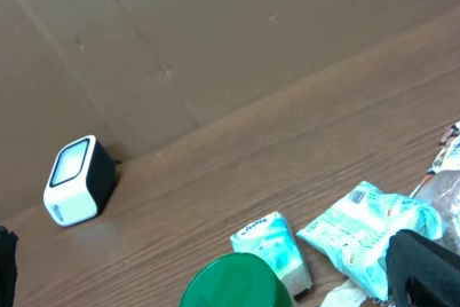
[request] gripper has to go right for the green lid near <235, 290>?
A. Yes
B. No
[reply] A
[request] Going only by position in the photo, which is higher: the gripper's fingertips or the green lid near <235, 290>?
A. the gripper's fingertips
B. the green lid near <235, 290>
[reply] A
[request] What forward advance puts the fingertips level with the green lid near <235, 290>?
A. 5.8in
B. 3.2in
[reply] B
